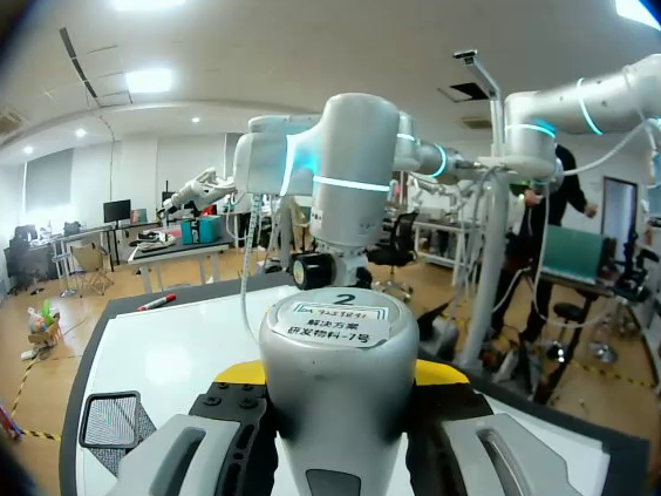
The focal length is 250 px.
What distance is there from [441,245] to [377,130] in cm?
377.3

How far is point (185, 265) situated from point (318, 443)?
4.104 meters

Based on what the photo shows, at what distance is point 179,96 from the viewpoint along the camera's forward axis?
2715mm

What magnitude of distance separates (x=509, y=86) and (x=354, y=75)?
78.61 inches

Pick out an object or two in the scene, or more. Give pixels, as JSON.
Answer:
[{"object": "round white label", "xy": [336, 320]}]

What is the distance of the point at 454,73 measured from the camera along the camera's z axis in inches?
83.76

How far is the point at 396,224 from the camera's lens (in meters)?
2.418

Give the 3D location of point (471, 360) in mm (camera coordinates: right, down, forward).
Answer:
(663, 534, 950)

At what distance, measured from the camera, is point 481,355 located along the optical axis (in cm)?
102.5

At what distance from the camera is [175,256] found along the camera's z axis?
4.292 ft

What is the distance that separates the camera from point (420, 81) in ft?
8.334

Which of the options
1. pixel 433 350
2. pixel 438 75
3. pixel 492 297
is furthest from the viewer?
pixel 438 75

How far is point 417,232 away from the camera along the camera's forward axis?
3.904 m

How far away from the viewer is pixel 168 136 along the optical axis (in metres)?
3.871

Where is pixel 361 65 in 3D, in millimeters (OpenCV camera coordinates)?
(327, -2173, 2340)

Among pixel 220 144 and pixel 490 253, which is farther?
pixel 220 144

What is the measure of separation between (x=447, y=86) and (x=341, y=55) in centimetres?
144.1

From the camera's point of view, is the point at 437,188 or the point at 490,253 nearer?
the point at 490,253
